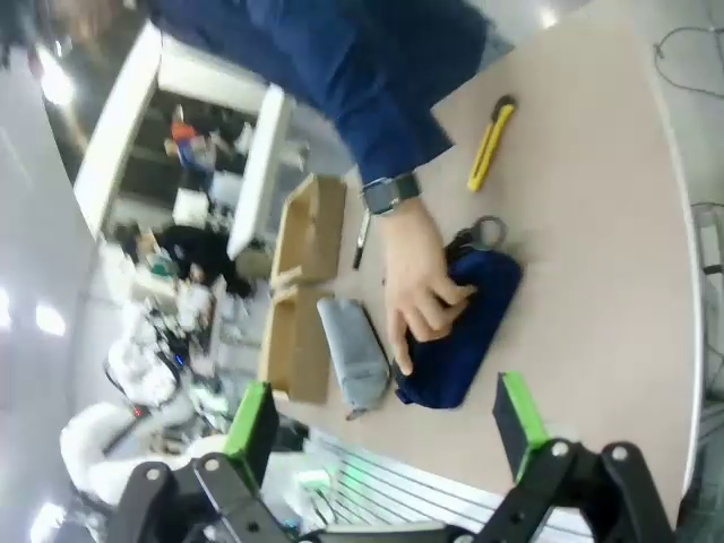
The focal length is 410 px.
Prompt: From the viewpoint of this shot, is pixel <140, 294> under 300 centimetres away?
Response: no

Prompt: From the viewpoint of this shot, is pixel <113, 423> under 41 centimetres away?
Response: no

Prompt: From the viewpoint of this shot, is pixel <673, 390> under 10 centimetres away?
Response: no

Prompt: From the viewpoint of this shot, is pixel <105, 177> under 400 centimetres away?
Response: no

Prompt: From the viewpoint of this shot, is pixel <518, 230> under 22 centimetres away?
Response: no

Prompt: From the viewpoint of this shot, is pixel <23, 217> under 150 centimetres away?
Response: no

